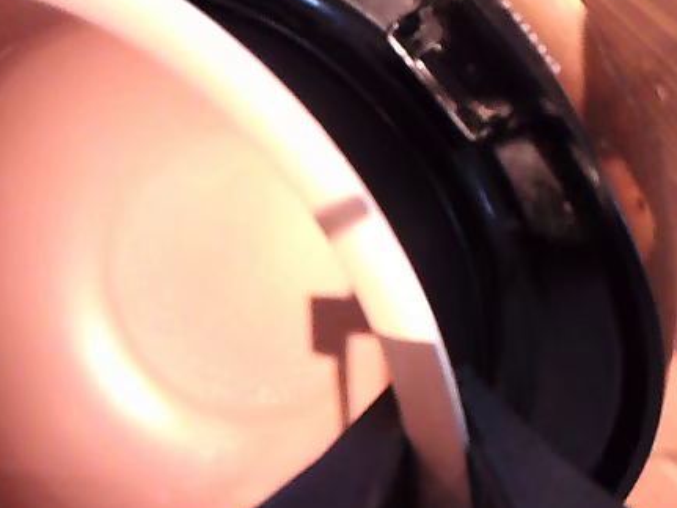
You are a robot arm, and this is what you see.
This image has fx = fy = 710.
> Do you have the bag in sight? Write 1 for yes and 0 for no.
0
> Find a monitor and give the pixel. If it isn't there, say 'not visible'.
not visible
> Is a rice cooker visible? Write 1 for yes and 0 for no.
1
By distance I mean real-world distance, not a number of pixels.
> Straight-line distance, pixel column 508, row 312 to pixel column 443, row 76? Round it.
I get 5 centimetres.
